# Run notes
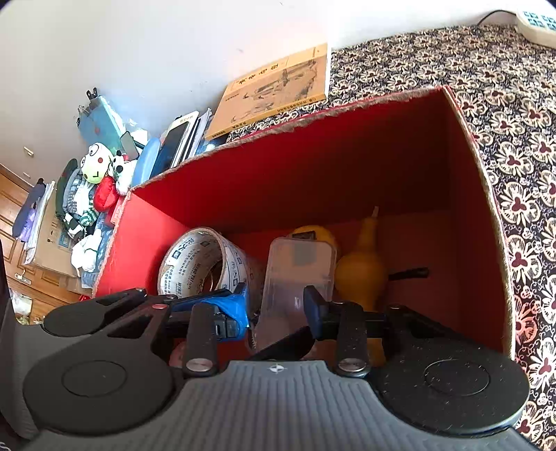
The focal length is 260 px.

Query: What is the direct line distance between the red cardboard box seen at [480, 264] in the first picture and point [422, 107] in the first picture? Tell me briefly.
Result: Roughly 8.3 cm in a straight line.
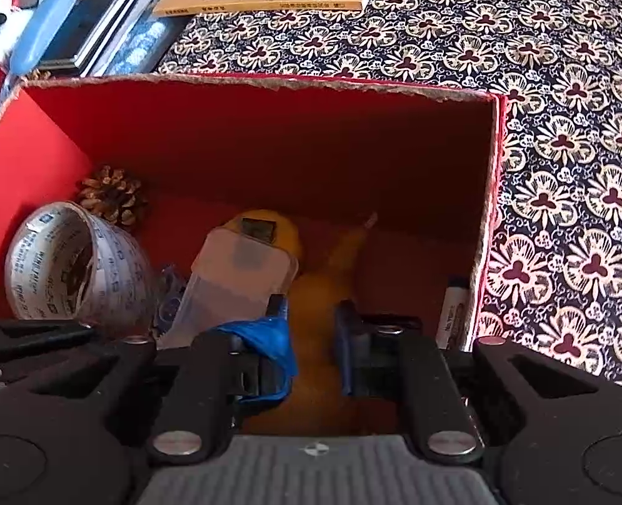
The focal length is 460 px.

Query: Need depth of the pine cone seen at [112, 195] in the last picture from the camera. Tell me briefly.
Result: About 30.8 cm.
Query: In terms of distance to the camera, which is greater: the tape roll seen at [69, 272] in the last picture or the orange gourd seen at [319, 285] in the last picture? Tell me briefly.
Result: The farther one is the tape roll.
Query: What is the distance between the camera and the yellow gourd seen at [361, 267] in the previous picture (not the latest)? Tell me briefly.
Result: Roughly 16.8 cm from the viewpoint.
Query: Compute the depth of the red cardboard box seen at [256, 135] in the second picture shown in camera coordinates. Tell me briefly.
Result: I'd estimate 22.5 cm.
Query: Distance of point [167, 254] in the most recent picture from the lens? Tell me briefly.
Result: Approximately 31.0 cm.
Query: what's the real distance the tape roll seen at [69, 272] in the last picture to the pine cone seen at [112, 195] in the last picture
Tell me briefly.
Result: roughly 6.5 cm
